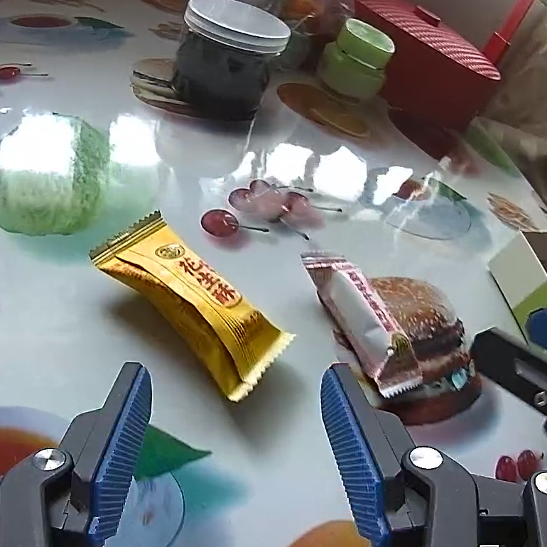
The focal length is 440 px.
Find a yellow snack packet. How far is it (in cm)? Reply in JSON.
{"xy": [196, 300], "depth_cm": 15.6}
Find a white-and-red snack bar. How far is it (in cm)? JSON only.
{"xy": [367, 321], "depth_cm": 18.0}
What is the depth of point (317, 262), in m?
0.197
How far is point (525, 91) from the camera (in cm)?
60.1
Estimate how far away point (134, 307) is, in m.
0.170
